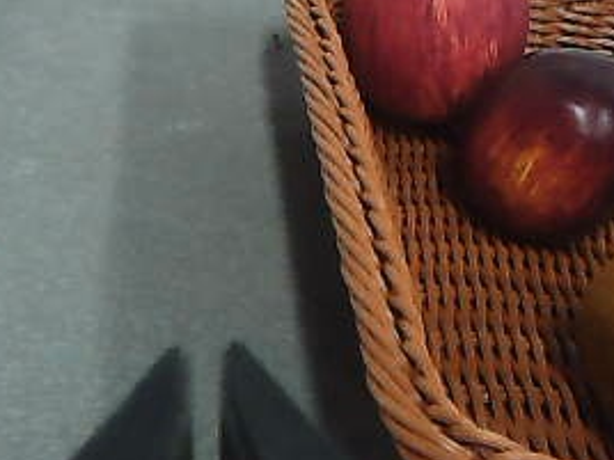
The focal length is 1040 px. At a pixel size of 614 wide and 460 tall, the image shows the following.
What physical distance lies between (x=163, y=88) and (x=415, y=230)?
0.426ft

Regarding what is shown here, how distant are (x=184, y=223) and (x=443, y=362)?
100 millimetres

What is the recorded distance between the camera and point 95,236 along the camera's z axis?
336mm

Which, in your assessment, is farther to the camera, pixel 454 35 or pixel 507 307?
pixel 454 35

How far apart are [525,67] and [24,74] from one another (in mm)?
197

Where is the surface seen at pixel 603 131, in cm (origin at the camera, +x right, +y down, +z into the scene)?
(9.2, -3.1, 33.3)

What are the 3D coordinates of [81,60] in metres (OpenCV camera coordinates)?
(-0.095, -0.072, 0.430)

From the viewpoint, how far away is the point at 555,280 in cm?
34.7

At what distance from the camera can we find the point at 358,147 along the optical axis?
292 mm

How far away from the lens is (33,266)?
319 mm

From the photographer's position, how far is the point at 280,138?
40.6cm

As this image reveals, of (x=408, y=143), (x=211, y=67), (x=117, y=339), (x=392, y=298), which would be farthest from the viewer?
(x=211, y=67)

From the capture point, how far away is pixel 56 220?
33.9 cm

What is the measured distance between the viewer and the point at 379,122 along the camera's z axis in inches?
15.92

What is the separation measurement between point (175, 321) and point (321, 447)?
21.6 cm

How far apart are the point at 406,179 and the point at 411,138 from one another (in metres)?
0.03

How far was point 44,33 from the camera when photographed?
443 mm

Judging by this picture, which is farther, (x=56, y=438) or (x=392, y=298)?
(x=56, y=438)

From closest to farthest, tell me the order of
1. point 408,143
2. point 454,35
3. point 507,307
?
point 507,307, point 454,35, point 408,143

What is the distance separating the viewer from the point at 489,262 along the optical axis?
34.8 cm

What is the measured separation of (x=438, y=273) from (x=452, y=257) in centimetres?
1.1

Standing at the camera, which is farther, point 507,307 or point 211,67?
point 211,67

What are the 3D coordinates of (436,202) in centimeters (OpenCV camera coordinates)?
(4.5, -1.0, 37.0)
